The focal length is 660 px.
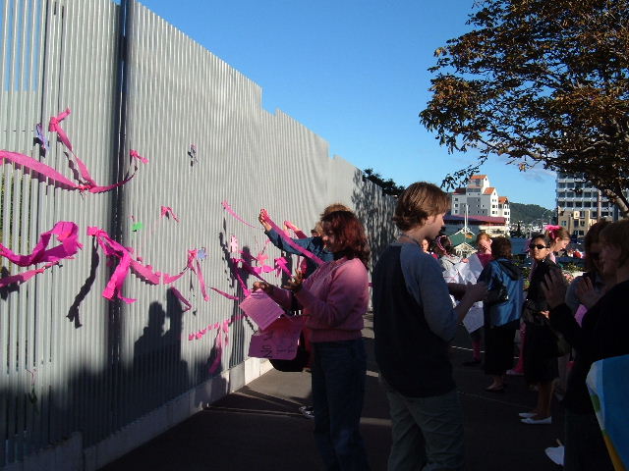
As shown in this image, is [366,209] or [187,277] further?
[366,209]

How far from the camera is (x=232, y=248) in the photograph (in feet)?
22.7

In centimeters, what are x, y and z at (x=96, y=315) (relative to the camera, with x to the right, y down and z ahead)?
(-149, 55, 452)

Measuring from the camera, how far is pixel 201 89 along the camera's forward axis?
6176mm

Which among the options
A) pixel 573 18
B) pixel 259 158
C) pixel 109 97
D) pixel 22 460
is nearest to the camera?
pixel 22 460

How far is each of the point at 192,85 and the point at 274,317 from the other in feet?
8.65

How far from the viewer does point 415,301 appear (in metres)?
3.02

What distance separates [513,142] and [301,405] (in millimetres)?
10035

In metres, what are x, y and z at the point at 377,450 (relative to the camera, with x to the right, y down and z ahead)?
(0.51, 1.74, 5.34)

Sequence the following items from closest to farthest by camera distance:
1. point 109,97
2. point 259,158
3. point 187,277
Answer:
point 109,97 < point 187,277 < point 259,158

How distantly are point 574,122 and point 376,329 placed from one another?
11.7 metres

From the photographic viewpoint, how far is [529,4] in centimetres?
1364

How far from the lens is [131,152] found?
487cm

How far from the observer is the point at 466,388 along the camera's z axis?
7.98 m

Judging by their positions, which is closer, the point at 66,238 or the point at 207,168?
the point at 66,238

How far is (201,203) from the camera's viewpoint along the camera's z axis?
6.19m

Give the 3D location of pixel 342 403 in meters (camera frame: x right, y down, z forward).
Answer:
(0.16, 0.99, 3.89)

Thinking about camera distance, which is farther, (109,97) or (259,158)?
(259,158)

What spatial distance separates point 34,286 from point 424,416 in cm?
234

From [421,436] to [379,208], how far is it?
12.5 m

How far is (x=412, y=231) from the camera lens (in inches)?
127

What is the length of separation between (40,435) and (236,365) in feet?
11.4

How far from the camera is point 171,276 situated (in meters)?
5.58
